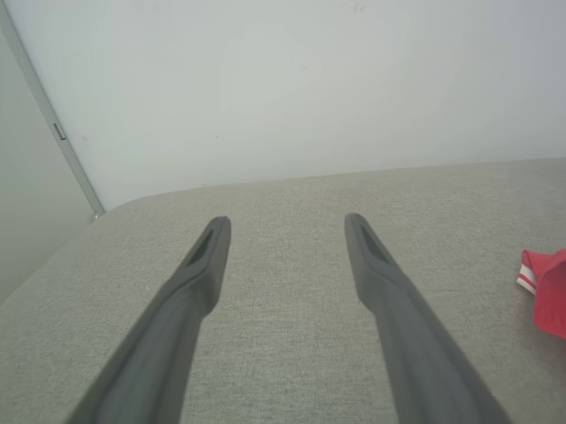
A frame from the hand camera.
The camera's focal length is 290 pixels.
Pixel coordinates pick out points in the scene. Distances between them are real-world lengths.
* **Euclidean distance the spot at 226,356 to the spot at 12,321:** 25.2 cm.
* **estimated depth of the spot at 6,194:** 55.2 cm.
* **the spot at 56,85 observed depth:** 62.7 cm.
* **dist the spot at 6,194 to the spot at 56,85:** 25.4 cm.
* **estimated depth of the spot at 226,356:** 22.3 cm.
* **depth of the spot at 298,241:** 32.4 cm.
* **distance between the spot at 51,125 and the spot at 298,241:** 66.0 cm.
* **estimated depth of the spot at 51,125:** 64.7 cm.
